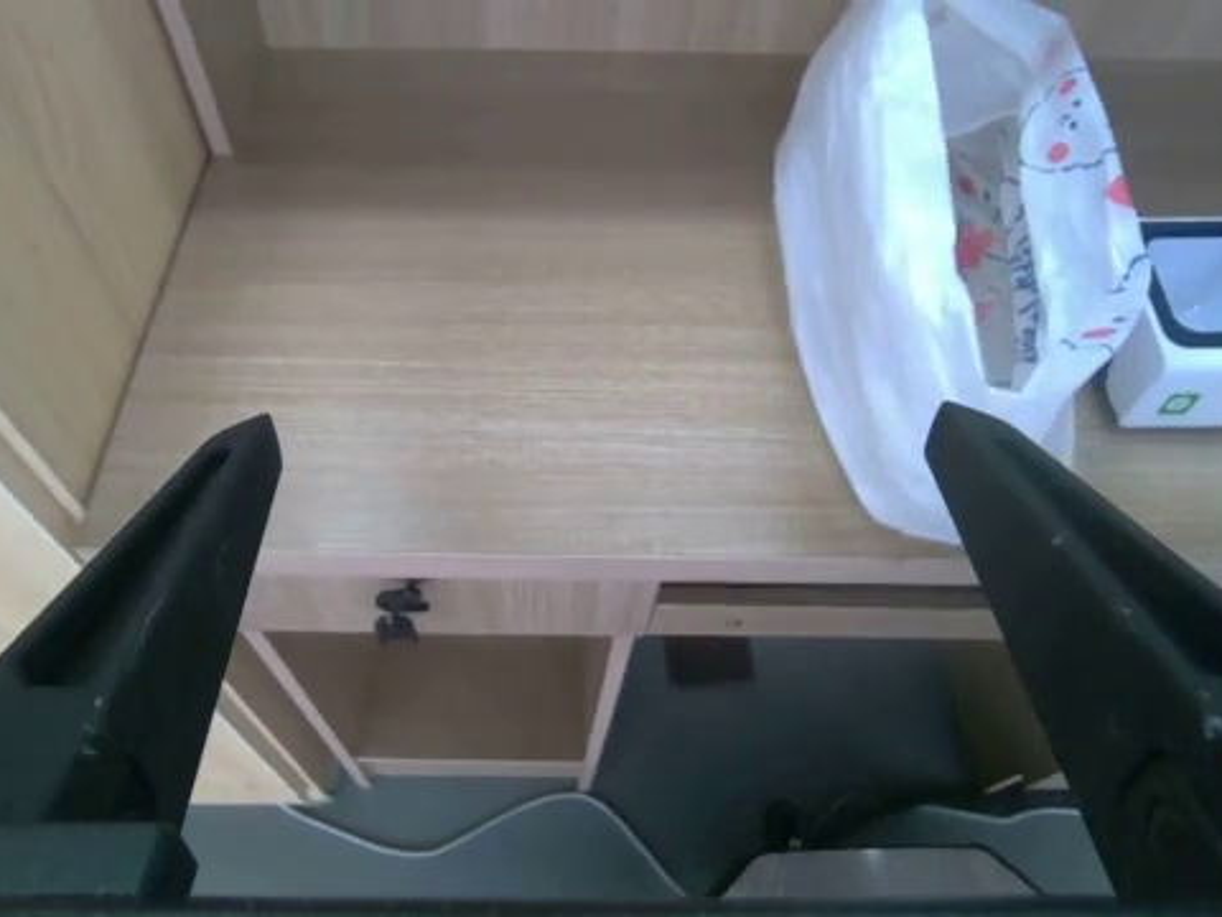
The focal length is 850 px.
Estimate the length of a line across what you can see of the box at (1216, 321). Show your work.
Actual size ≈ 11.5 cm
Edges: (1216, 220), (1216, 426)
Size in the image = 426 - 220 = 206 px
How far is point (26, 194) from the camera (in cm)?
37.7
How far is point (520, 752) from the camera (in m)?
0.912
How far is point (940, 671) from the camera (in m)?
1.066
